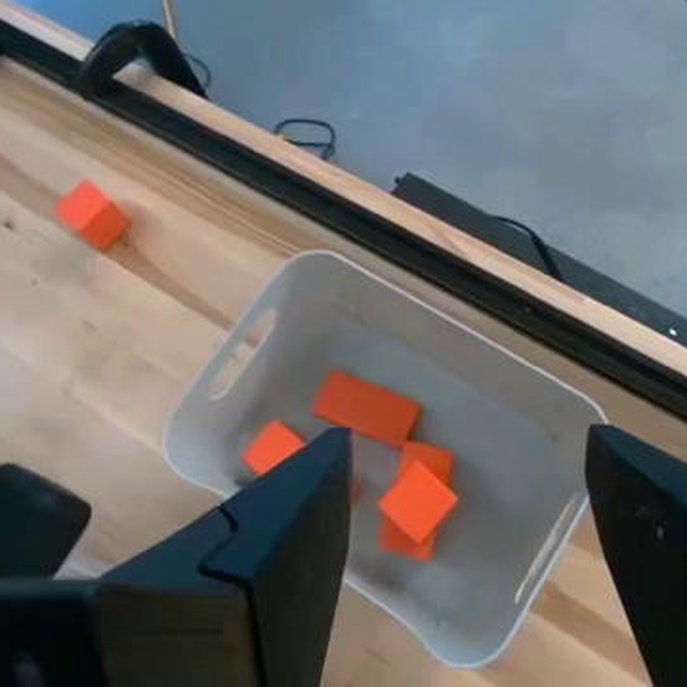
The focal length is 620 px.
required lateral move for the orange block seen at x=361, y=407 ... left
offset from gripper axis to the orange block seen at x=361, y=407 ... left by 1.8in, down by 4.3in
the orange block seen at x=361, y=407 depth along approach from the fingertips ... 9.4in
